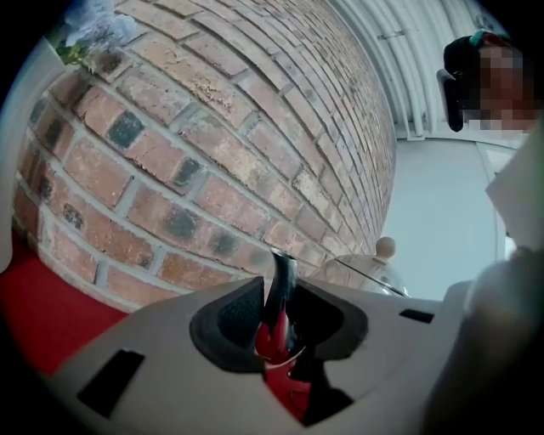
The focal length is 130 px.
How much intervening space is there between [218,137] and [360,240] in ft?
2.156

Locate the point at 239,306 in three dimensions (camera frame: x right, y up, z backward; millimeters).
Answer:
(-21, -53, -66)

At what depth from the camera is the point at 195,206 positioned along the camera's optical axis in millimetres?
147

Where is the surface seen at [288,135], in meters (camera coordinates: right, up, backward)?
(0.025, 0.144, -0.205)

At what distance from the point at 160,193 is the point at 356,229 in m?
0.592

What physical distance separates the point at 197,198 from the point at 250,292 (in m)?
0.129

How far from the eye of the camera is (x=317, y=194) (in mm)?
278

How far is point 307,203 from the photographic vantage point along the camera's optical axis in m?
0.263

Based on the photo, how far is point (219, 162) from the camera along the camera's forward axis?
15.3cm

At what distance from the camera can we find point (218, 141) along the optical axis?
14.6cm

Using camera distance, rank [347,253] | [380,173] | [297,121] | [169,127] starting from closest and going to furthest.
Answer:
[169,127] → [297,121] → [347,253] → [380,173]

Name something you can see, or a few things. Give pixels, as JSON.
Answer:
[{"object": "dark spout", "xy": [282, 276]}]

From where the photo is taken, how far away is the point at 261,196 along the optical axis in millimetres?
199

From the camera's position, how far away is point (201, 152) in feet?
0.451

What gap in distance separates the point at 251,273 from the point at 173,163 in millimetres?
203

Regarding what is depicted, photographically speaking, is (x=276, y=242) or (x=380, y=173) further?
(x=380, y=173)

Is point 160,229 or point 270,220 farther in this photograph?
point 270,220

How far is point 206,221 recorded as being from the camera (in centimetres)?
15.8
